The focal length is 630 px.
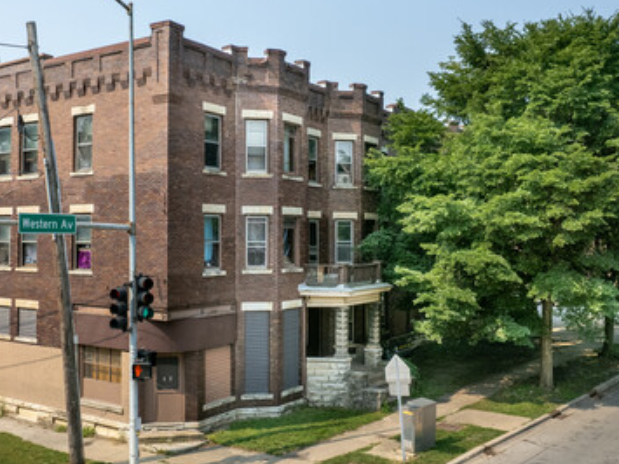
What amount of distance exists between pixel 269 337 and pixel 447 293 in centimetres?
610

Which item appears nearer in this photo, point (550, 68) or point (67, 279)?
point (67, 279)

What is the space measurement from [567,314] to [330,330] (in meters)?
8.32

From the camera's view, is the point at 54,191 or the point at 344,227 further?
the point at 344,227

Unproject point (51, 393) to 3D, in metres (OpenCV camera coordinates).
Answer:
(-8.76, 5.50, 20.61)

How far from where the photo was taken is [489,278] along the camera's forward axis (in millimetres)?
22203

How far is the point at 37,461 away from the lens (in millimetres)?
16393

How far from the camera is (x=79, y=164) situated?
20980 millimetres

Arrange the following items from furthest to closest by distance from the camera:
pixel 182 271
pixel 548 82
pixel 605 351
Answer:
pixel 605 351 → pixel 548 82 → pixel 182 271

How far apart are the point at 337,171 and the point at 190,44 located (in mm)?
8678

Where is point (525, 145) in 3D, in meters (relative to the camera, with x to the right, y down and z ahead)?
(6.95, -2.82, 21.89)

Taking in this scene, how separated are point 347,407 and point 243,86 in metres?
12.0

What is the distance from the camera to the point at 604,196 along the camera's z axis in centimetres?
2160

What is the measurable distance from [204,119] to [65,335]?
892 cm

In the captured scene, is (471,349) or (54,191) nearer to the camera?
(54,191)

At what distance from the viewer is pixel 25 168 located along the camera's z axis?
72.0 feet

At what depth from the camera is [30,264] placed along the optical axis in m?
21.8

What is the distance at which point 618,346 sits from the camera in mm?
34980

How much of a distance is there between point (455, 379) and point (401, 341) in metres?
4.89

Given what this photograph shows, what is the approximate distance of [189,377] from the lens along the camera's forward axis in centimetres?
1950

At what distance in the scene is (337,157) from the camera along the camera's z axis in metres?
26.4

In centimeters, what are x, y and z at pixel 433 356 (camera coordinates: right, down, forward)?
(584, 600, 3172)

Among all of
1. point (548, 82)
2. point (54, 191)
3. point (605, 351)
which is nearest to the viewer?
point (54, 191)
